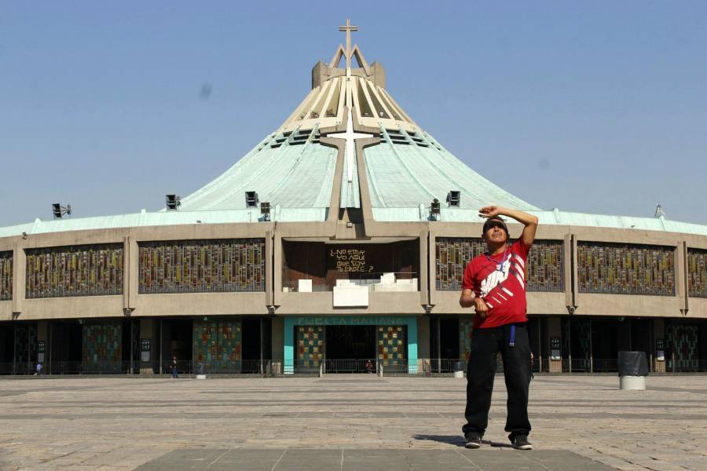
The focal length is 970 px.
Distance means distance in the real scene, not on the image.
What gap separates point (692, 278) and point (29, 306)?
4356cm

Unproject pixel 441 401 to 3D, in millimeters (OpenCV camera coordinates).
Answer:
(2112, 3970, 23250)

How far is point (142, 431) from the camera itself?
45.0ft

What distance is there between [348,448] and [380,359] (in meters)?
49.9

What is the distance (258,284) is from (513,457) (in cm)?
5012

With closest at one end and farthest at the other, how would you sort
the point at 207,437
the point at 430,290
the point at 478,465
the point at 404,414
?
the point at 478,465, the point at 207,437, the point at 404,414, the point at 430,290

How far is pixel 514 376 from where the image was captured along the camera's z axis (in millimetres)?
10953

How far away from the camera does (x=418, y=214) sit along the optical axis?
6294cm

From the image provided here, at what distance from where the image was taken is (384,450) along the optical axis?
34.1 ft

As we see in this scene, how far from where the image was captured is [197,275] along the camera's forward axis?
60.1 metres

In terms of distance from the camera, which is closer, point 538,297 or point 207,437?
point 207,437

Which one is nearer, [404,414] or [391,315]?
[404,414]

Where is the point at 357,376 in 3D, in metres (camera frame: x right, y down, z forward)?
(0.24, 7.91, 54.56)

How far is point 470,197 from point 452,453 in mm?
60448

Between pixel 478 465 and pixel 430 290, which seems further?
pixel 430 290

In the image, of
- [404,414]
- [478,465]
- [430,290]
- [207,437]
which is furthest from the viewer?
[430,290]

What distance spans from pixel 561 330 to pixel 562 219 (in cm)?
731

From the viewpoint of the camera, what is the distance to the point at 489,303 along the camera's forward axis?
36.6 ft

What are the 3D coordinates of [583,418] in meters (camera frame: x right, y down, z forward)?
(3.89, 3.09, 16.47)

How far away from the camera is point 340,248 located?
63.8 m

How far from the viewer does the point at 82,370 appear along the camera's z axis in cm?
6372

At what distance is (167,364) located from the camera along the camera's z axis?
62.6 m

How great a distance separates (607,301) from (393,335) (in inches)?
540
